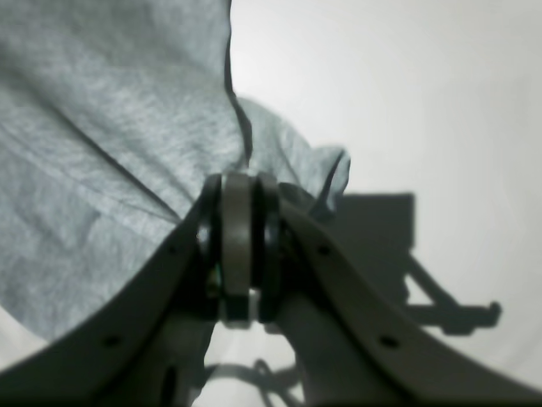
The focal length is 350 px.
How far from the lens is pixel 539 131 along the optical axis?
7.84 inches

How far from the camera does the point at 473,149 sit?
202 mm

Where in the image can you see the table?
[475, 80]

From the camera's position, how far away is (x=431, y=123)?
20.1cm

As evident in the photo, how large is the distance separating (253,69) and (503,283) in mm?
193

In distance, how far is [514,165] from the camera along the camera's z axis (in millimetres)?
203

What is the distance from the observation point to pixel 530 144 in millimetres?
201

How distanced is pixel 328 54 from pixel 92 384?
19.3cm

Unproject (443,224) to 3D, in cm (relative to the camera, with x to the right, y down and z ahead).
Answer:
(10.0, 1.2, 21.1)

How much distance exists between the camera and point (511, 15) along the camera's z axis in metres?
0.188

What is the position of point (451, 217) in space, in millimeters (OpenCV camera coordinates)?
(103, 9, 210)

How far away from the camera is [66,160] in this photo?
0.643 ft

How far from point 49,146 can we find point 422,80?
0.704 ft

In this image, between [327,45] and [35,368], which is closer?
[35,368]

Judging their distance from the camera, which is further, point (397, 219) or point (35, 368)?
point (397, 219)

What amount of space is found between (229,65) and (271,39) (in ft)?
0.088

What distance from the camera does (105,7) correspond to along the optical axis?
0.194 m

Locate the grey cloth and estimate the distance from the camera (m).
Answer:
(59,112), 0.203 m
